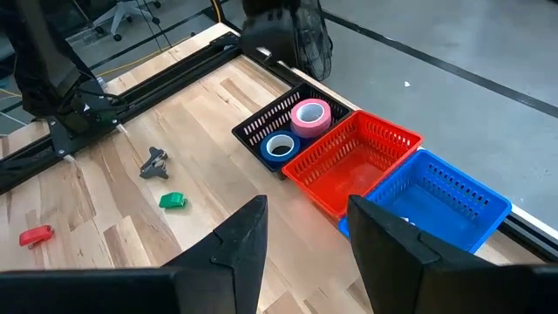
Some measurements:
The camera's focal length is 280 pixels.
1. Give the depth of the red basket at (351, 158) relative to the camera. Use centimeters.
approximately 43.3 cm
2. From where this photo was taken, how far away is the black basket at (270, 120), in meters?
approximately 0.475 m
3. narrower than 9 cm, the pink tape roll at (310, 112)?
yes
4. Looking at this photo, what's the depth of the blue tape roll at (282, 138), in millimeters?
approximately 456 mm
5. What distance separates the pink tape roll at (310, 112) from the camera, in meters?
approximately 0.451 m
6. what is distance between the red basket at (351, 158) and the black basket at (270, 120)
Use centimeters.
approximately 14.7 cm
